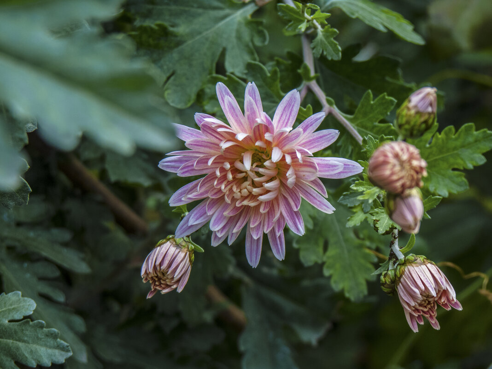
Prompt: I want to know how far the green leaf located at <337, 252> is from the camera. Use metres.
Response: approx. 0.203 metres

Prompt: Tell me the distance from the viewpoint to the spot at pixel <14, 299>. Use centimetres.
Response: approx. 18.5 centimetres

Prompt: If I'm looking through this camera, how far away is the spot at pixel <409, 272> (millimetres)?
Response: approx. 170 millimetres

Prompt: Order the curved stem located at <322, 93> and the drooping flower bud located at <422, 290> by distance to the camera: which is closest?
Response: the drooping flower bud

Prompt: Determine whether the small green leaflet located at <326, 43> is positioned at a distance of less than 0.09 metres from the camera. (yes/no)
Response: no

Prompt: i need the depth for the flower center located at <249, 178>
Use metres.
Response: approx. 0.180 metres

